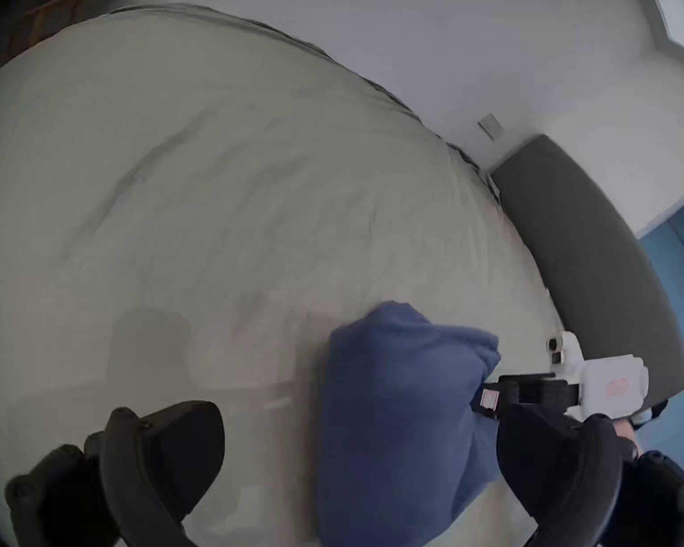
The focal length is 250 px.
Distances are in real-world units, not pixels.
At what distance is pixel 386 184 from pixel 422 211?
7.7cm

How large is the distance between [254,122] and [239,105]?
0.044 m

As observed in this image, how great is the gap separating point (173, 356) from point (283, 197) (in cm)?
16.5

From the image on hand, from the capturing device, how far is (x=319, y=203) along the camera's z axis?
25.2cm

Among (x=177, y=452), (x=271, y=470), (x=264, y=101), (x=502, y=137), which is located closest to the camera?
(x=177, y=452)

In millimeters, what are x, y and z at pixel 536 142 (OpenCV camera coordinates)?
(1082, -775, 1025)

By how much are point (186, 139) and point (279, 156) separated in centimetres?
10.2

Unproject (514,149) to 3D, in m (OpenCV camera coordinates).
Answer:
(1.018, -0.766, 1.164)

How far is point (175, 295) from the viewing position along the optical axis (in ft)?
0.433

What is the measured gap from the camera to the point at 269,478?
0.350 feet

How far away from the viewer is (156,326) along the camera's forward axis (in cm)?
11.6

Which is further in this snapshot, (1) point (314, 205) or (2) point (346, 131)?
(2) point (346, 131)

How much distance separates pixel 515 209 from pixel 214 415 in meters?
1.447

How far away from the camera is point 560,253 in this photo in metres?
0.832

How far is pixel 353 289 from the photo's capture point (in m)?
0.217

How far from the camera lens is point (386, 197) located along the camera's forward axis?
346 millimetres

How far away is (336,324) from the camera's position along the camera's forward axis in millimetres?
188

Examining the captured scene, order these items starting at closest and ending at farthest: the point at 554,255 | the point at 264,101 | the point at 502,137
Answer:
the point at 264,101, the point at 554,255, the point at 502,137

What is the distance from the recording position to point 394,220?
323mm

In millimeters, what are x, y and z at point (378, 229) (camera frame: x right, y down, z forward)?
(41, -51, 288)

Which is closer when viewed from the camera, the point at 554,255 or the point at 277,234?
the point at 277,234

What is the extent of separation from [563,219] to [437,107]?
2.677 feet

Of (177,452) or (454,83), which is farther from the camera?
(454,83)
